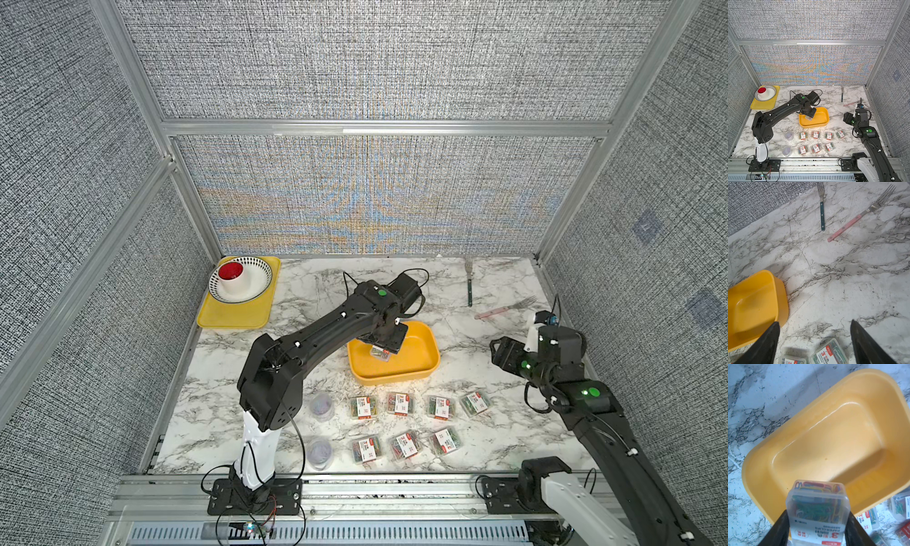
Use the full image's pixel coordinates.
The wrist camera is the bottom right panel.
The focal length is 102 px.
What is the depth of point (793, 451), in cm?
19.7
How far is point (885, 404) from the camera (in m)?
0.141
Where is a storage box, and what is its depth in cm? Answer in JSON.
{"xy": [902, 416], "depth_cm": 12.8}
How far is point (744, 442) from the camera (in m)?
0.198
